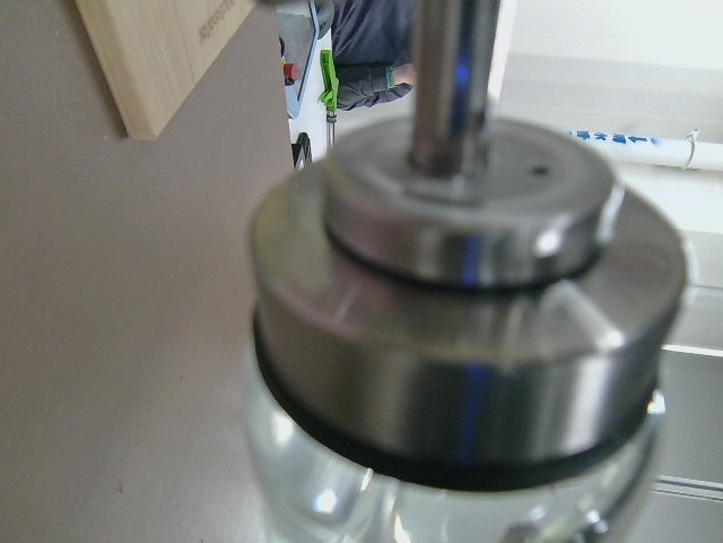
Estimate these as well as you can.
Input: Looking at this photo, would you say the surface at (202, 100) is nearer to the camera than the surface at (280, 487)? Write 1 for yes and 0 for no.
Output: 0
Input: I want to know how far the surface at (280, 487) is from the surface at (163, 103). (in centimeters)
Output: 23.7 cm
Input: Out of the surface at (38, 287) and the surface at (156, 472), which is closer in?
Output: the surface at (38, 287)
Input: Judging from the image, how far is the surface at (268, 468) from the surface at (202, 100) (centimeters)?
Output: 27.2 cm
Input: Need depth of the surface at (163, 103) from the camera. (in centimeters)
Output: 31.4 cm
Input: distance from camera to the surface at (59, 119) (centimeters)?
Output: 25.2 cm
